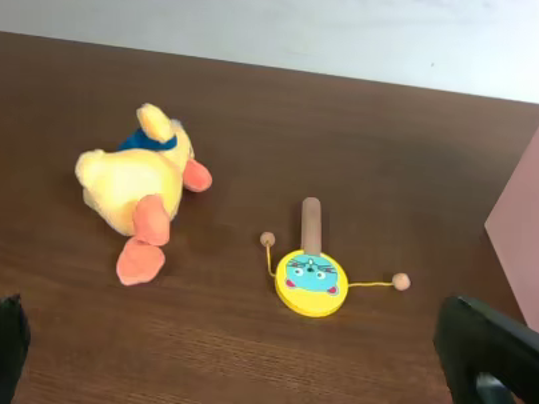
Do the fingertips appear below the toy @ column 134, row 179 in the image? Yes
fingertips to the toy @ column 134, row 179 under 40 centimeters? Yes
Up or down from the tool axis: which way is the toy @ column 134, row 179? Down
